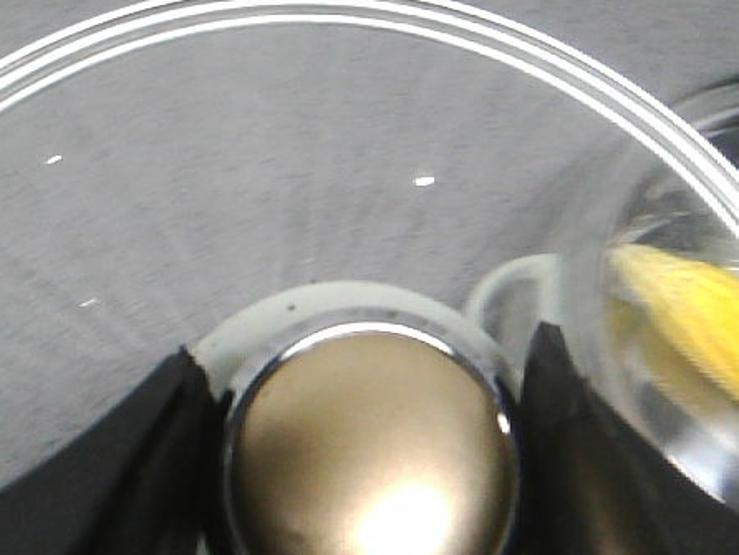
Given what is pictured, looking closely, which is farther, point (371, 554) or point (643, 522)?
point (371, 554)

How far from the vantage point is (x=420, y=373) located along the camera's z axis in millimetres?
112

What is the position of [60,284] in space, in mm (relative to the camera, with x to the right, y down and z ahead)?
(-165, 3, 441)

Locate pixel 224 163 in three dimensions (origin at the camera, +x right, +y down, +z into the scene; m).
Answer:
(-0.085, -0.067, 0.475)

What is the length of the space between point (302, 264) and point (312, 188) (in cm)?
4.8

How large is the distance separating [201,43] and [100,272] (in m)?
0.16

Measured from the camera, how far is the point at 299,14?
0.18 meters

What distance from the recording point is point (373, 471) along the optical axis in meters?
0.11

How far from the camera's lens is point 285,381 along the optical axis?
11.1cm

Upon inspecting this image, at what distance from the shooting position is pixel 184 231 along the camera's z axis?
1.498ft

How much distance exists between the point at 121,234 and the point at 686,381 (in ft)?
0.99

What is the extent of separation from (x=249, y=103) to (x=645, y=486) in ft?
1.44

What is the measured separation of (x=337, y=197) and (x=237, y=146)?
68 millimetres

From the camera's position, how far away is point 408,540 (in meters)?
0.10

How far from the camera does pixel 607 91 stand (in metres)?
0.19

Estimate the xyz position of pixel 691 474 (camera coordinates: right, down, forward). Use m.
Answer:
(0.141, 0.086, 0.361)

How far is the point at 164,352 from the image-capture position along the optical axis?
428mm

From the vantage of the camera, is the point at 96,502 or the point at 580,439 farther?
the point at 580,439

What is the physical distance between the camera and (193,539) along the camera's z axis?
111 millimetres

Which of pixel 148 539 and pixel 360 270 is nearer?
pixel 148 539

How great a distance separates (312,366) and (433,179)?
1.227ft

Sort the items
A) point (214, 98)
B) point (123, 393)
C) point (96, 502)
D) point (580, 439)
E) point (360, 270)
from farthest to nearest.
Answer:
point (214, 98) → point (360, 270) → point (123, 393) → point (580, 439) → point (96, 502)

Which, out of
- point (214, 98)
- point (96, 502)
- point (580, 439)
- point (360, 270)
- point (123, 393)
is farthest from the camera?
point (214, 98)
